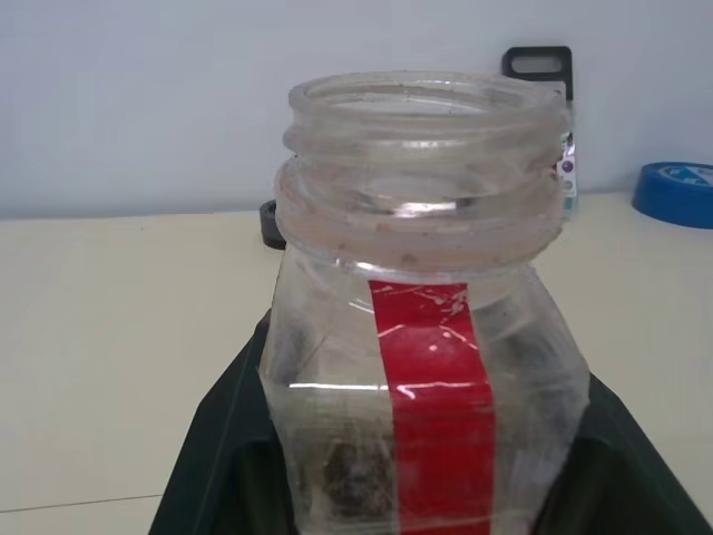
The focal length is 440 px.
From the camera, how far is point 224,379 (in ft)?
0.24

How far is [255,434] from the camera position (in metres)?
0.06

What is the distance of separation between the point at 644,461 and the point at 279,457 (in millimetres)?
52

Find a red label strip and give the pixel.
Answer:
(429, 380)

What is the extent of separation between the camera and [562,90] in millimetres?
536

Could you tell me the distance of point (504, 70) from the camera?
1.735 ft

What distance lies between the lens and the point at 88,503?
21.8 cm

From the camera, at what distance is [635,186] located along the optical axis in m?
0.60

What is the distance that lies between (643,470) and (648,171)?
596mm

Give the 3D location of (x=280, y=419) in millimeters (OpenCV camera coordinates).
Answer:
(-11, 21, 62)

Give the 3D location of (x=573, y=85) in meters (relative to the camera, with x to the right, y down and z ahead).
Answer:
(0.265, -0.227, 0.535)

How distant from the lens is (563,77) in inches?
20.93

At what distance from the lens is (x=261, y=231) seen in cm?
48.2
